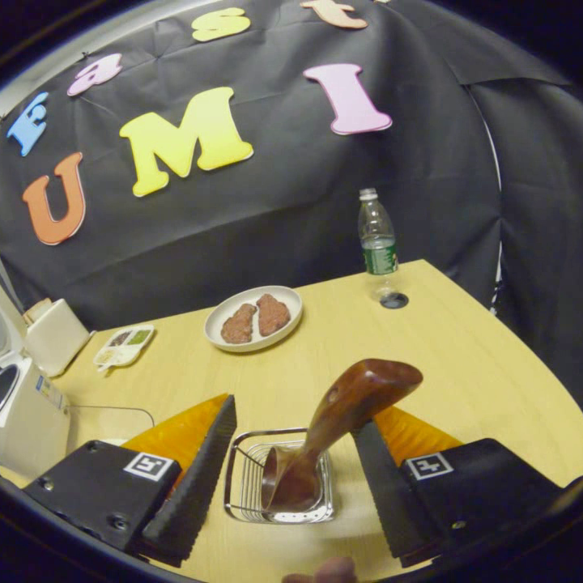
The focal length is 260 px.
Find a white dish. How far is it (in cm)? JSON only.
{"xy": [285, 294], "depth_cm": 54.7}
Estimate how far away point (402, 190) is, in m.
0.606
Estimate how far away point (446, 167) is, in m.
0.561
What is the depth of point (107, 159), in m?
0.531
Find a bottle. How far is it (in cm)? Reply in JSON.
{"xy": [375, 223], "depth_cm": 39.8}
